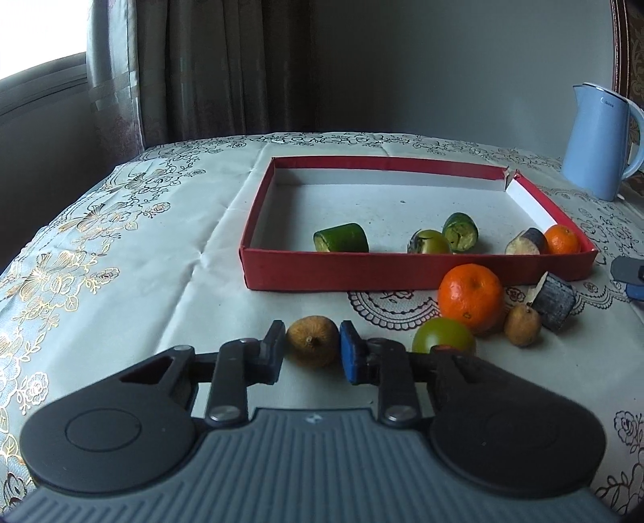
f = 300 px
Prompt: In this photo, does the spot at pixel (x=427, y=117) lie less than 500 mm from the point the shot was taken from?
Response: Nope

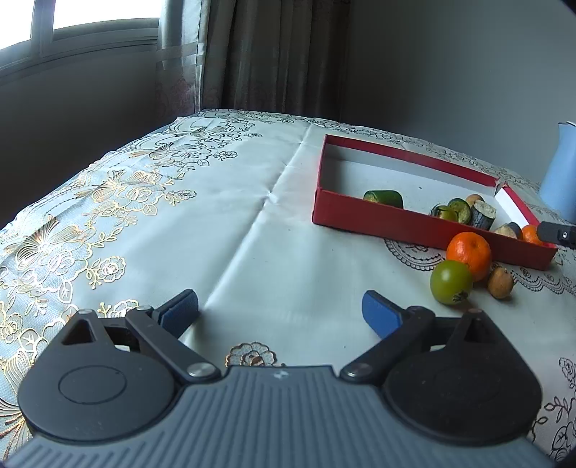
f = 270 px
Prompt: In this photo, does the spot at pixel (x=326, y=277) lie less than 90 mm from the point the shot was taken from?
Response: Nope

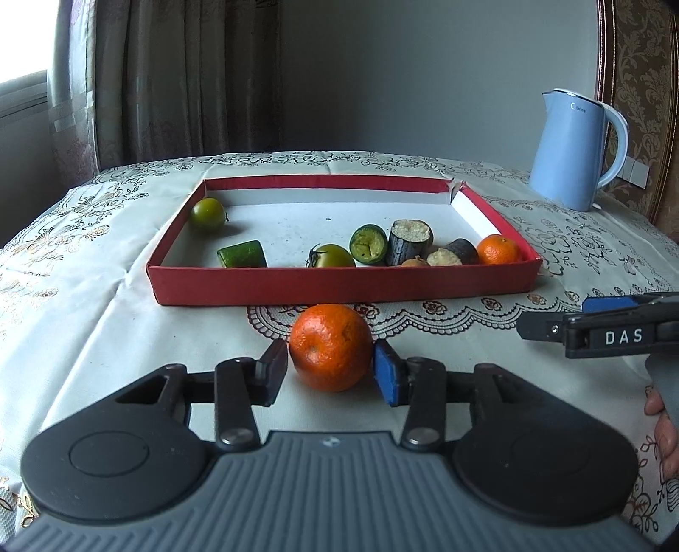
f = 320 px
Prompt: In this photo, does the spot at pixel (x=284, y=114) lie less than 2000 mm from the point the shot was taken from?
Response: Yep

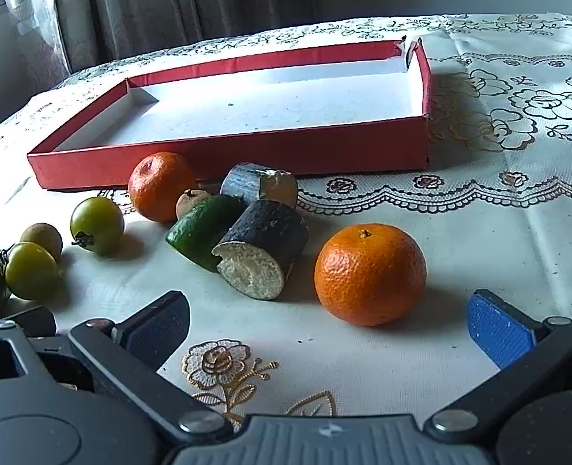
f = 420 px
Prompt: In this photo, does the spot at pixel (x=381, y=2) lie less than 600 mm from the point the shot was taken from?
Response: Nope

